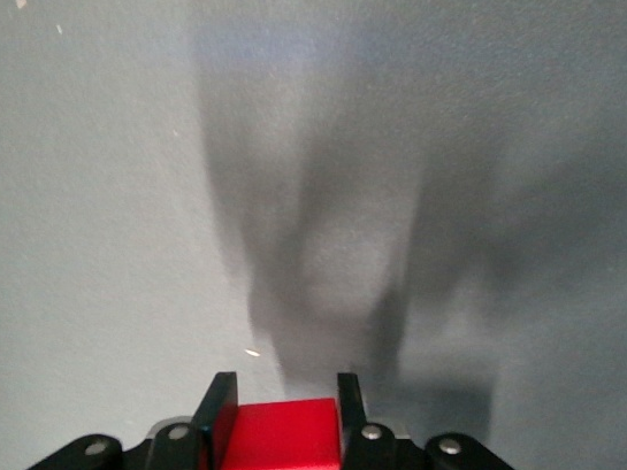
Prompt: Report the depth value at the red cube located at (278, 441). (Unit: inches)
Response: About 4.9 inches from the camera.

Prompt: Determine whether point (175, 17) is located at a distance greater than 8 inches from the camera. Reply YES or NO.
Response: NO

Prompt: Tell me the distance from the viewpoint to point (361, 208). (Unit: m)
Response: Approximately 0.139 metres.

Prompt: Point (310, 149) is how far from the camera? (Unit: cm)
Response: About 13.4 centimetres from the camera.

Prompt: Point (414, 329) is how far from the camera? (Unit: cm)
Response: It's about 15.6 centimetres away.

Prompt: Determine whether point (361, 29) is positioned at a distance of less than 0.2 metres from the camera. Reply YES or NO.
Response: YES

